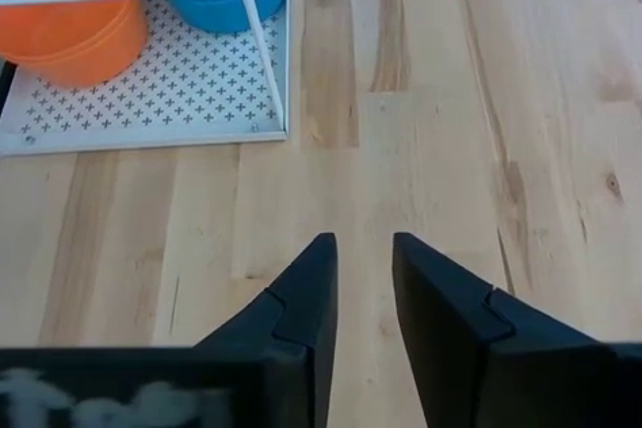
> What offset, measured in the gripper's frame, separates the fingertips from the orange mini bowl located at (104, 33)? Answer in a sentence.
For the jaws to reach the orange mini bowl, they need to travel 171 millimeters left, 46 millimeters up and 230 millimeters forward.
